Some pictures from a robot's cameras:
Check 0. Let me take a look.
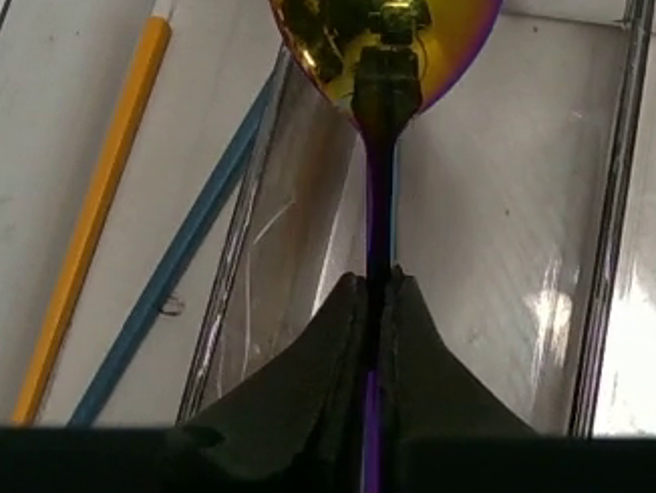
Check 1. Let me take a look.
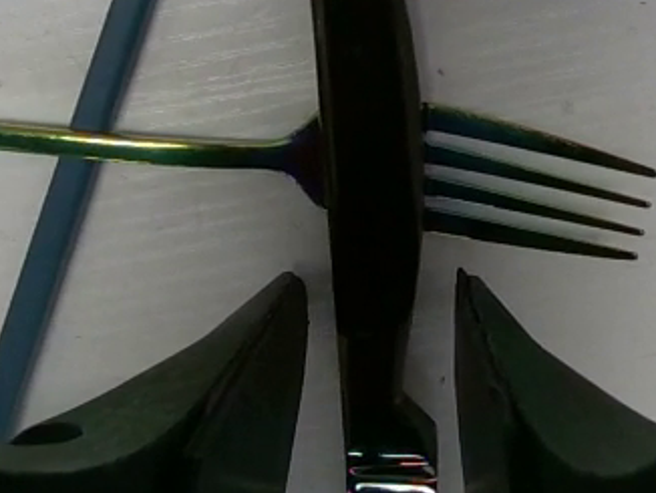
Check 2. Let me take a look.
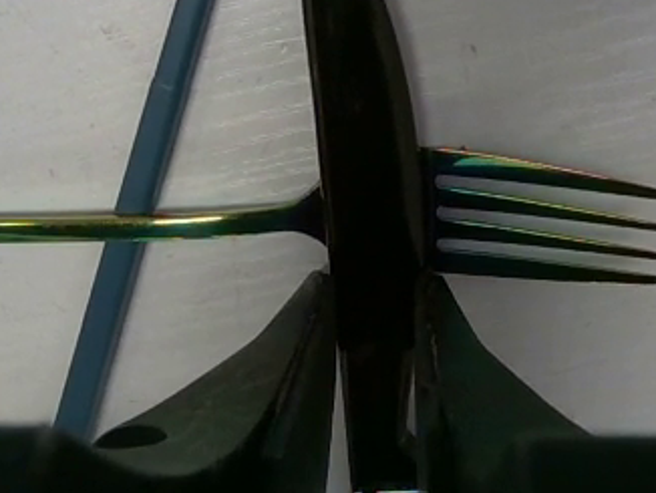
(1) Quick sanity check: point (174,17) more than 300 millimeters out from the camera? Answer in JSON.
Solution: {"result": false}
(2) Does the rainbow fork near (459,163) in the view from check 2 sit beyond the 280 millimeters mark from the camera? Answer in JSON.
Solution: {"result": false}
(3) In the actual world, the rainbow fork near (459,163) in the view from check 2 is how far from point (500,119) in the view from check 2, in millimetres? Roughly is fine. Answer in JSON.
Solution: {"result_mm": 10}
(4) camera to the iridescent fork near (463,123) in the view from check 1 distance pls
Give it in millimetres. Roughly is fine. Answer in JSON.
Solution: {"result_mm": 137}
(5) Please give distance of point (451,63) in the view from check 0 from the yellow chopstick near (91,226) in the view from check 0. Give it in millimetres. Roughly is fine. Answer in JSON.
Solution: {"result_mm": 157}
